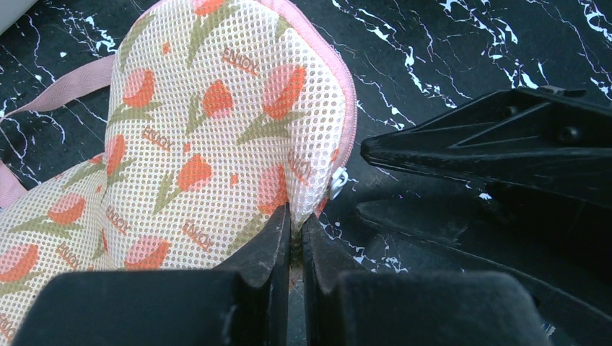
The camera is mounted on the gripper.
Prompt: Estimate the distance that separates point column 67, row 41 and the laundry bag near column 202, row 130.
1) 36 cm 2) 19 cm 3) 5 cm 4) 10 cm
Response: 2) 19 cm

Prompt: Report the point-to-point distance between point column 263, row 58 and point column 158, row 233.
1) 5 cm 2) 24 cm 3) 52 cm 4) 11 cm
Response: 4) 11 cm

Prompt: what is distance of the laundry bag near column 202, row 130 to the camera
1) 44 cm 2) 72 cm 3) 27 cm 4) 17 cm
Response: 4) 17 cm

